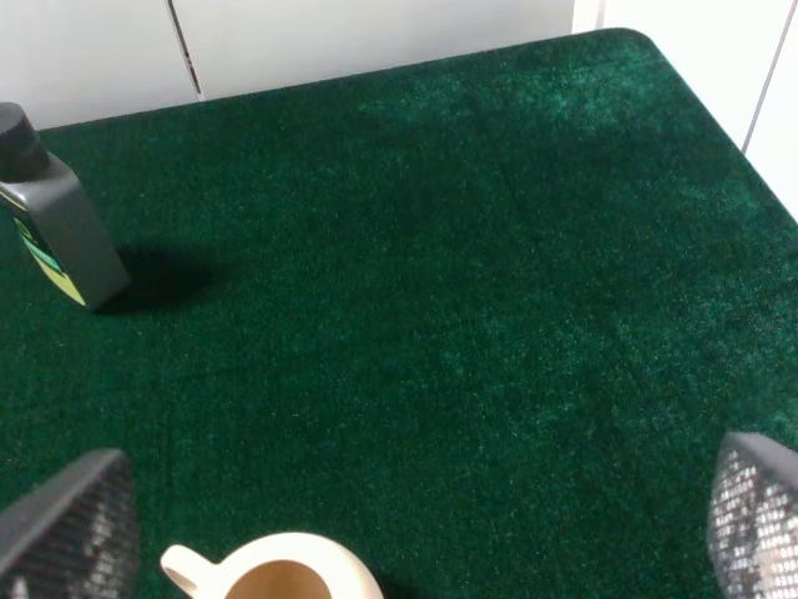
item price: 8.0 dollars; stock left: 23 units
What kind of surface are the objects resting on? They are on a dark green surface that looks like fabric or short carpet.
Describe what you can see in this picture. A dark green, fabric-like surface fills most of the view, with white panels behind it. A dark grey bottle with a black cap is at the left, and a round cream item with a small protruding part is cut off by the bottom edge. Blurry, textured grey gripper fingers show at the lower left and lower right.
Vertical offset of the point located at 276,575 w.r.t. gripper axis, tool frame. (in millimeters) Go 162 millimeters down.
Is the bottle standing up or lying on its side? The bottle is standing upright.
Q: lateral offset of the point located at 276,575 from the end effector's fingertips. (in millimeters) Maybe 56 millimeters to the left.
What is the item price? The item price is 8.0 dollars.
